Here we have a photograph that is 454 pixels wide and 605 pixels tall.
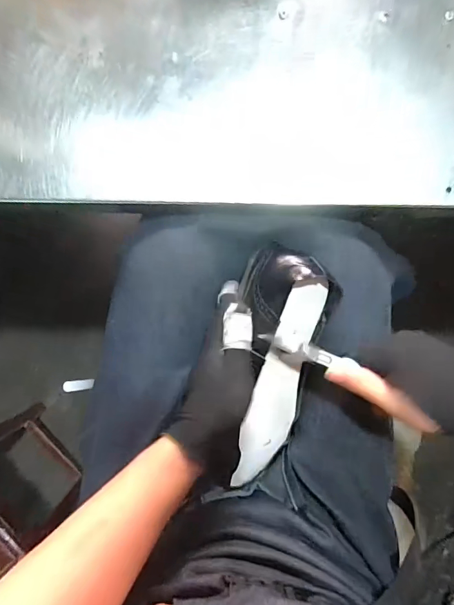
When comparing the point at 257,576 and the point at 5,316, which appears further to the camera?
the point at 5,316

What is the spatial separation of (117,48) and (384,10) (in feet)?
0.845

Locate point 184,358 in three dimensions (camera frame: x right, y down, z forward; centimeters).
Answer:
(-4.3, 5.7, 40.2)

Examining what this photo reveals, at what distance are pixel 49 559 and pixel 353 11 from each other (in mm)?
537

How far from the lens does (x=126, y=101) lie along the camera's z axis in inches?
14.89

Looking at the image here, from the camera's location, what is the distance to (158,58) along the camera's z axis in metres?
0.379

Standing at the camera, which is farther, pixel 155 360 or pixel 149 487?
pixel 155 360

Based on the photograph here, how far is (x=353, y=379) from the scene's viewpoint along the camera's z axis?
330 millimetres

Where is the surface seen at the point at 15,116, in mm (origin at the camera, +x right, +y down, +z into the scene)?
(-202, -177, 378)

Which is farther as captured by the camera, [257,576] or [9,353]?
[9,353]

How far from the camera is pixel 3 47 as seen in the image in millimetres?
382

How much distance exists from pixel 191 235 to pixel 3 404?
3.518 ft

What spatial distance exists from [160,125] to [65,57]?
11.0 cm

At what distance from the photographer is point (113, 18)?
0.383 metres

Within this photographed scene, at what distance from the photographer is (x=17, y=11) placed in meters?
0.382

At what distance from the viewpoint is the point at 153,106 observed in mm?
379

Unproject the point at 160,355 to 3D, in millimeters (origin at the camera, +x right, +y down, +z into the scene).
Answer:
(-69, 55, 411)

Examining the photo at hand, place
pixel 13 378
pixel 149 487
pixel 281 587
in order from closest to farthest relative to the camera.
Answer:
pixel 149 487
pixel 281 587
pixel 13 378

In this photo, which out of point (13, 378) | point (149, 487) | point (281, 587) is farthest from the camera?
point (13, 378)

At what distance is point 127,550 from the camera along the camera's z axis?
31.3cm

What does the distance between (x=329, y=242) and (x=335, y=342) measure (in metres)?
0.097

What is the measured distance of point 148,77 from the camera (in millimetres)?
379

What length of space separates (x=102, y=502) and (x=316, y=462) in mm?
211
